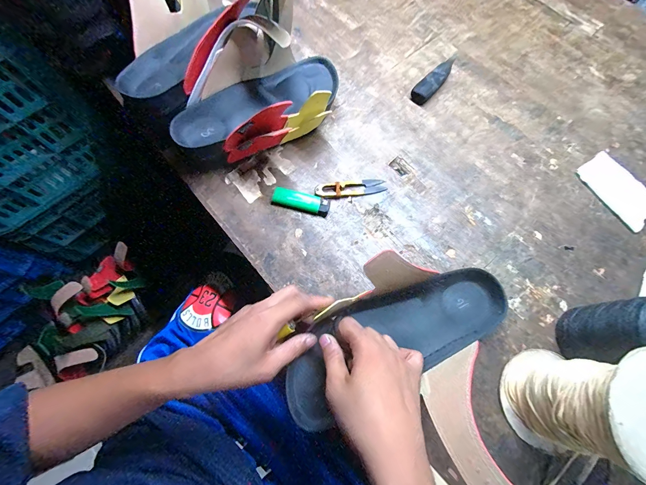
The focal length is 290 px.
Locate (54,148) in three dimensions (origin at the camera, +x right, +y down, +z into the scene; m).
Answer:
(-0.534, -0.187, 0.575)

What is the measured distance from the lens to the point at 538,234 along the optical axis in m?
0.394

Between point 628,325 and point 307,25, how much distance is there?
0.615 m

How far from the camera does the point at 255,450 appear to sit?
16.01 inches

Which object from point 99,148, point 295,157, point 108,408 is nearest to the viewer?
point 108,408

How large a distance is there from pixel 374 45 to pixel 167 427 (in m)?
0.673

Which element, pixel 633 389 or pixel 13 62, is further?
pixel 13 62

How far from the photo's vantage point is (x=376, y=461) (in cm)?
21.5

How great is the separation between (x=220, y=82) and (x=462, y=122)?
1.210 feet

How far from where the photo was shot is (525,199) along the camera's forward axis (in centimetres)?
41.4

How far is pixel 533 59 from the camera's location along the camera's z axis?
1.629 ft

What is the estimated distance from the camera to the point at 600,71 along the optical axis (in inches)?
19.09

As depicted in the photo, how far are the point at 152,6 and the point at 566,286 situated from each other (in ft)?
2.159

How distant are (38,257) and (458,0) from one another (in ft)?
3.499

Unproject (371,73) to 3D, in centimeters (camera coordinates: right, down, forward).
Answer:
(8.2, -28.6, 48.9)

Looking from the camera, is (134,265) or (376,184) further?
(134,265)

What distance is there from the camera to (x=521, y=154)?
44.0 cm

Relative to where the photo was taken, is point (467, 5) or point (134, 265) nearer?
point (467, 5)

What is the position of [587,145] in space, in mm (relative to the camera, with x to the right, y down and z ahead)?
(405, -149, 443)

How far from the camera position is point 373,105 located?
46.5cm

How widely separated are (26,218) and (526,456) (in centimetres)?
94.7

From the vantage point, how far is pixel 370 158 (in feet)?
1.419

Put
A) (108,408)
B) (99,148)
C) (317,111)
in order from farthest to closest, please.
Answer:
(99,148), (317,111), (108,408)
